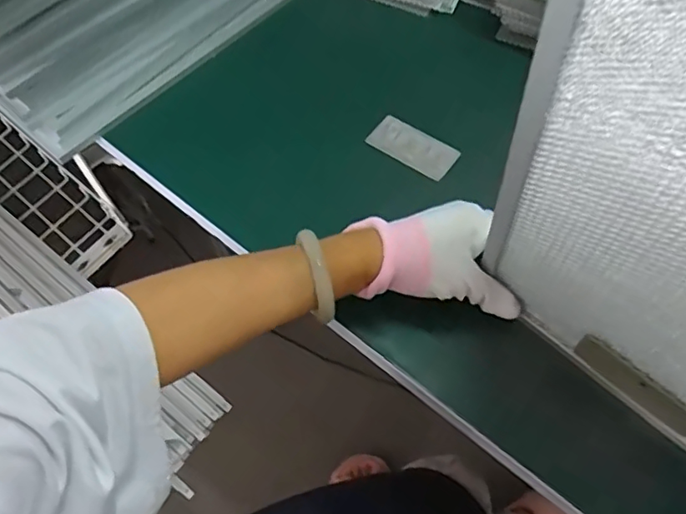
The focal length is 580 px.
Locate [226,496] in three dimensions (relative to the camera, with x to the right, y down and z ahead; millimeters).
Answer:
(-175, 360, 871)

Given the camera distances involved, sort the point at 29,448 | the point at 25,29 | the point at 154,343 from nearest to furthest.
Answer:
the point at 29,448 → the point at 154,343 → the point at 25,29

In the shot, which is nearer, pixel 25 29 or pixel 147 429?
pixel 147 429

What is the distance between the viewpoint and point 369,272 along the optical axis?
0.39m

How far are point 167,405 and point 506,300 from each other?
1.110 ft

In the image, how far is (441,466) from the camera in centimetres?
62.6

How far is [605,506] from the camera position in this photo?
442 millimetres

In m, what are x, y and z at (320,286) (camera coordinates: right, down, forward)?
(-0.015, 0.019, 0.381)

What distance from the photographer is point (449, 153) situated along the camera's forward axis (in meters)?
0.52

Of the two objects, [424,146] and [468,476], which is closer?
[424,146]

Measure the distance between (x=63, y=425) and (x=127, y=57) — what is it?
1.220ft

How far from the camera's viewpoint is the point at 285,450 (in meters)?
0.91

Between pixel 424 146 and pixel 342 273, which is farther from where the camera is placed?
pixel 424 146

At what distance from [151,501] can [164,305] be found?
0.12 m

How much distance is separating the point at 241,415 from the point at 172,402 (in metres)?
0.33

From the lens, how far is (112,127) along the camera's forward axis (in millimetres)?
543

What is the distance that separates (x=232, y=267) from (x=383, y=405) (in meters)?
0.65

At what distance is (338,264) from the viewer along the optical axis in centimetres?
39.1

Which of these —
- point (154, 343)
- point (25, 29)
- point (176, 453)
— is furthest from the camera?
point (176, 453)

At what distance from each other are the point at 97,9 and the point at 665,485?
57.5cm

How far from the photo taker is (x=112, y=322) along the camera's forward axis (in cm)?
31.7

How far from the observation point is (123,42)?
515 mm

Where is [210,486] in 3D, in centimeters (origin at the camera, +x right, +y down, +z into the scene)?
(-19.5, 33.9, 85.7)
